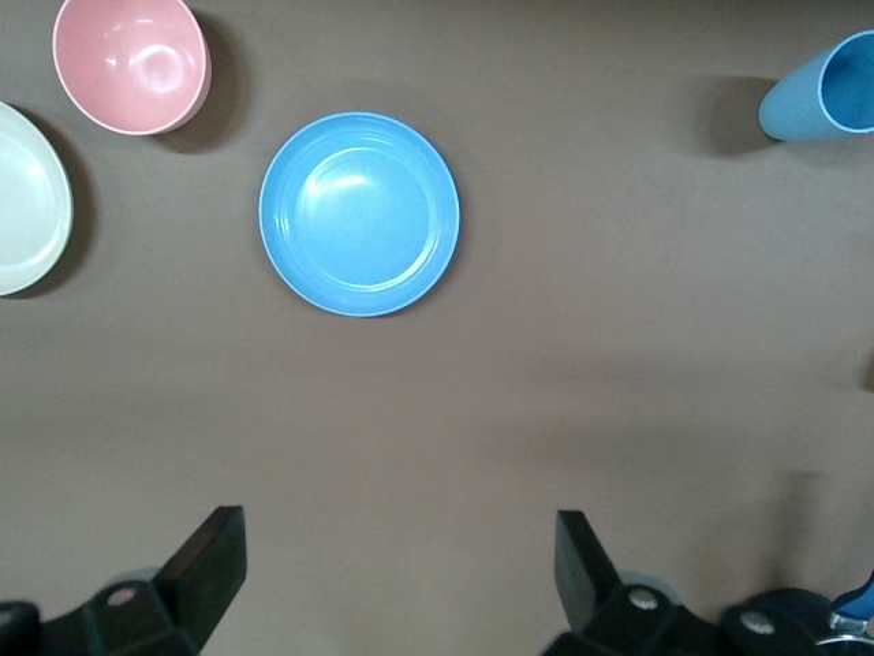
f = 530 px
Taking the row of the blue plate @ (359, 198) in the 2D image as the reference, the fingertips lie below it.
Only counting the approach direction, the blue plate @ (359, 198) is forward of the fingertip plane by 39.2 cm.
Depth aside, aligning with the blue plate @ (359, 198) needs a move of 6.7 cm to the left and 14.8 cm up.
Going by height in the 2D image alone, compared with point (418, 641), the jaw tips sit higher.
